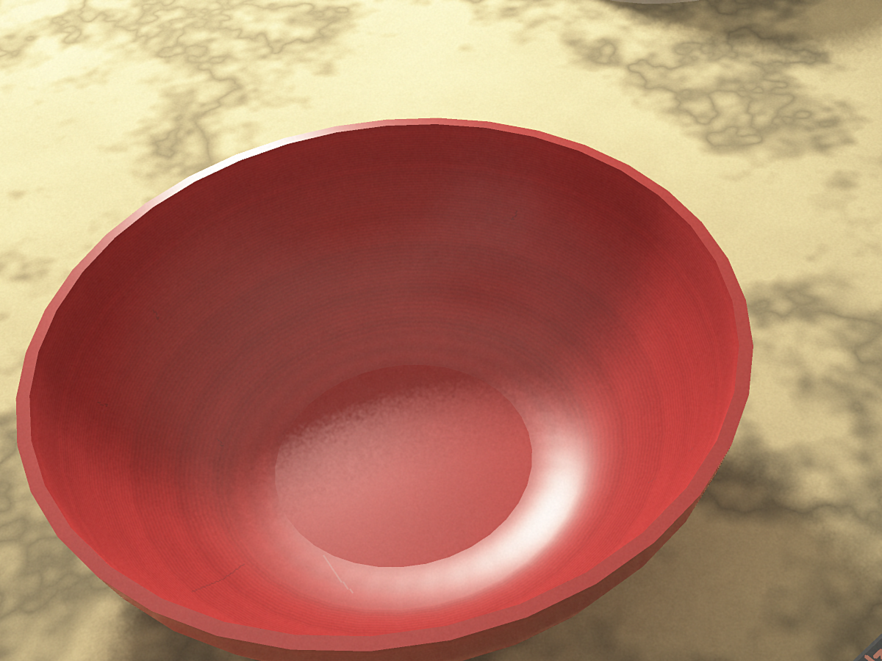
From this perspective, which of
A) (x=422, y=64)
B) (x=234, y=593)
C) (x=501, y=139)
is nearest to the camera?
(x=234, y=593)

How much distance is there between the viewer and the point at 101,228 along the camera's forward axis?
385 millimetres

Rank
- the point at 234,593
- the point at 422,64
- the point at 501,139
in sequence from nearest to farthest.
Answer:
the point at 234,593
the point at 501,139
the point at 422,64

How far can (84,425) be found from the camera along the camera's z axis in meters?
0.278

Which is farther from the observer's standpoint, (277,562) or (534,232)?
(534,232)

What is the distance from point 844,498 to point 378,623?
116 millimetres

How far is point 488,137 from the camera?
0.320 meters

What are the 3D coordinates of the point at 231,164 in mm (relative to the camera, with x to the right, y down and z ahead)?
(-56, -45, 317)

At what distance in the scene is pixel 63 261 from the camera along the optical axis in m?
0.375

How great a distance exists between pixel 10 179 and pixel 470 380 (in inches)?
7.66

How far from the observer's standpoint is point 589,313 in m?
0.312

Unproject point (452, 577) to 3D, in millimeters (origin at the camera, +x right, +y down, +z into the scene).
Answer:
(3, 57, 272)

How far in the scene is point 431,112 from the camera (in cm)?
41.6

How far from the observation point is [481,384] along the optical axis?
1.035ft

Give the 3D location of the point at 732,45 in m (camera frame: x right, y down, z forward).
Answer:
(0.107, -0.104, 0.430)

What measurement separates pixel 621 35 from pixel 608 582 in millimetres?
275

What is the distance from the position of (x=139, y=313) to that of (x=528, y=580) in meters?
0.122

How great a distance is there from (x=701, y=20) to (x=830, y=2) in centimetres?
5.0

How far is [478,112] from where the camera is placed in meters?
0.414

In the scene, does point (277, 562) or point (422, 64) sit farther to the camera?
point (422, 64)

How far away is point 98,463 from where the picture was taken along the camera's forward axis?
10.81 inches

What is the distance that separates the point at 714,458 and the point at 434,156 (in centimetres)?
13.3

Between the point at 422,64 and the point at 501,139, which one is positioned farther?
the point at 422,64
